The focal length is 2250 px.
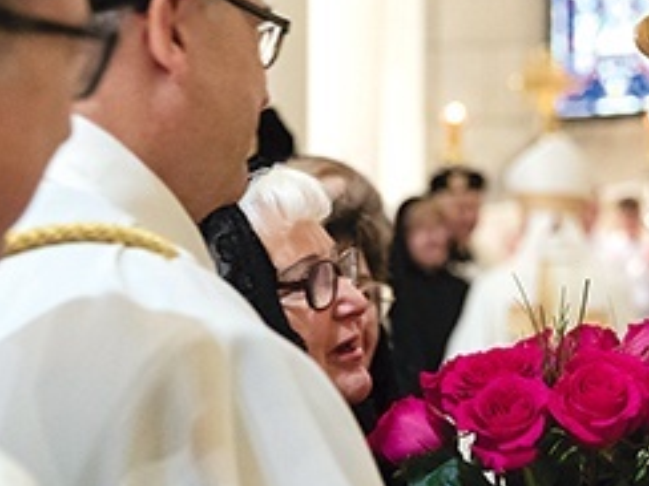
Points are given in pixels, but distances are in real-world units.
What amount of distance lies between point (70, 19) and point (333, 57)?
12.8m

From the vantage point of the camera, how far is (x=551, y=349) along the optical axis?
3.17 meters

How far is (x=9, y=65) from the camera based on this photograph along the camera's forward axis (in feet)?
5.28

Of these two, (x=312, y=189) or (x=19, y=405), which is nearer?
(x=19, y=405)

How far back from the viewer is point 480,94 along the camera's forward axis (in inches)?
921

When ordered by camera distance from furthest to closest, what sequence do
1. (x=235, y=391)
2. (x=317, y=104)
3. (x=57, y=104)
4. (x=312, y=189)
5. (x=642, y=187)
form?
(x=642, y=187) → (x=317, y=104) → (x=312, y=189) → (x=235, y=391) → (x=57, y=104)

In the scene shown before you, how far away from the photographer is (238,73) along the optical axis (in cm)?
216

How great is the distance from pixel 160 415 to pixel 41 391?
0.36 feet

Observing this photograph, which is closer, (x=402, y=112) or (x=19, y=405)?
(x=19, y=405)

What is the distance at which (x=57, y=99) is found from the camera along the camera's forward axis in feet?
5.42

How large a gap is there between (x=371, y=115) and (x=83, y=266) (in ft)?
41.4

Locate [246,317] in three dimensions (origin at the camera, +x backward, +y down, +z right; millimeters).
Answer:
(-2023, 67, -70)

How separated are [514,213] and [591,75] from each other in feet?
12.6

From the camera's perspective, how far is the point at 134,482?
1899 mm

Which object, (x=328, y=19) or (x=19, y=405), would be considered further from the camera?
(x=328, y=19)

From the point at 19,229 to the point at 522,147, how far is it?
825 inches

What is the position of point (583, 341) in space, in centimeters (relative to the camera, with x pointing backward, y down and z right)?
(-314, 14, 36)

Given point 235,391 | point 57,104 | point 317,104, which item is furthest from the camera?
point 317,104

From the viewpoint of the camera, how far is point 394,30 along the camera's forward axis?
23627 mm

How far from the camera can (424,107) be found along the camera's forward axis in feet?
76.7

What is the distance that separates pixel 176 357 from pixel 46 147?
1.10ft

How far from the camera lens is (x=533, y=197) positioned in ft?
61.0

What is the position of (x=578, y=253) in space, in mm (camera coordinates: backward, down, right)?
(-15414, 73, 1749)
